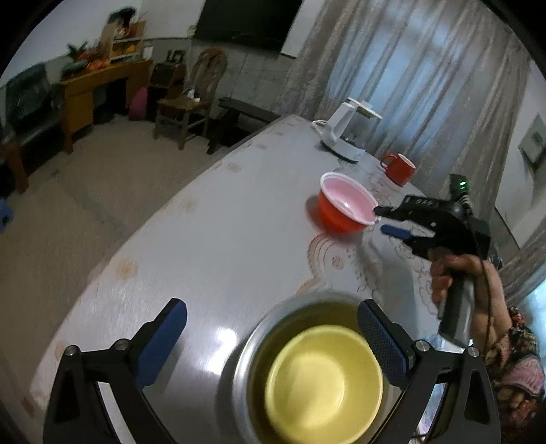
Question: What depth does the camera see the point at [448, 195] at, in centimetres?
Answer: Estimated at 131 centimetres.

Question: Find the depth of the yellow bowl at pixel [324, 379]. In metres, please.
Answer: Somewhere near 0.17 metres.

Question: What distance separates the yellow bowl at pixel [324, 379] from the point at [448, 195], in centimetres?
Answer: Around 194 centimetres, point to point.

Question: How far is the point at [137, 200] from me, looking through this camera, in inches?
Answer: About 47 inches from the camera.

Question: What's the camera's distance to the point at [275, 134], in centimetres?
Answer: Roughly 50 centimetres.

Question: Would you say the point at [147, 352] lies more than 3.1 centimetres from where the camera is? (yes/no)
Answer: yes

